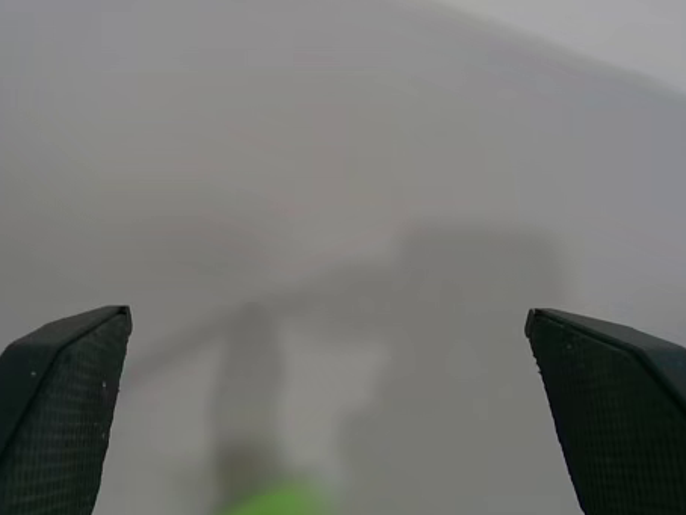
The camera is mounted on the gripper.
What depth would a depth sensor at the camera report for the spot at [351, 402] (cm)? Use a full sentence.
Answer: The camera is separated from the spot at [351, 402] by 16.4 cm.
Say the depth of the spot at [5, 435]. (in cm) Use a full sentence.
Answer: The picture puts the spot at [5, 435] at a depth of 5.9 cm.
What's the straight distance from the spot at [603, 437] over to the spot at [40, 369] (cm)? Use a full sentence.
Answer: Measured point to point, the spot at [603, 437] and the spot at [40, 369] are 7.3 cm apart.
